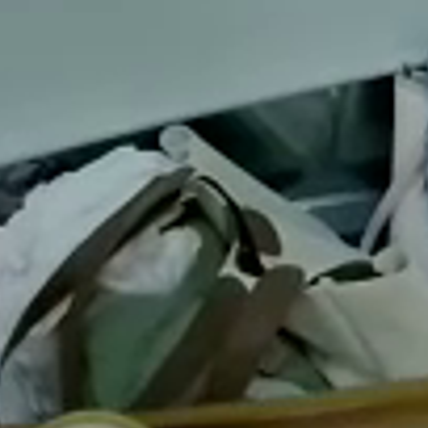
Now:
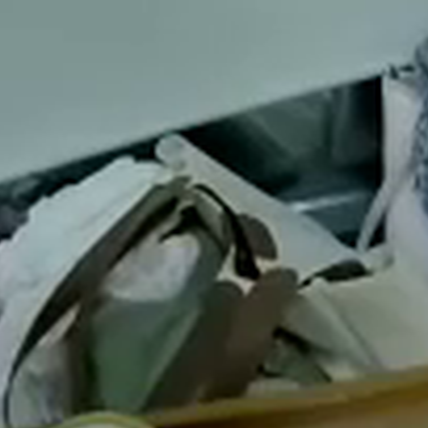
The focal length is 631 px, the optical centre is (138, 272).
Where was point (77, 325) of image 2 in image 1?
[70, 316]
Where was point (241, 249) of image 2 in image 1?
[244, 244]
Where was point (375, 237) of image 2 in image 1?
[381, 238]
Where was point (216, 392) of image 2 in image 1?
[213, 391]
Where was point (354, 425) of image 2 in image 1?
out of view
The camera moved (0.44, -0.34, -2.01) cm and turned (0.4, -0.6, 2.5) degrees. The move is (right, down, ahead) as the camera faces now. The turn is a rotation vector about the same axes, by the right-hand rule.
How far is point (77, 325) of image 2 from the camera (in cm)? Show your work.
In image 1: (70, 316)
Lens distortion: small
Without the rotation = (70, 316) rotated by (-0.4, 0.6, -2.5) degrees = (79, 323)
Parallax in x = 79 − 77 = 2 px, too small to triangulate
Estimated depth ≈ 57.0 cm
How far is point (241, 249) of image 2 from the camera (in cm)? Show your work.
In image 1: (244, 244)
Lens distortion: small
Without the rotation = (244, 244) rotated by (-0.4, 0.6, -2.5) degrees = (250, 244)
Parallax in x = 250 − 241 = 9 px, too small to triangulate
Estimated depth ≈ 51.6 cm
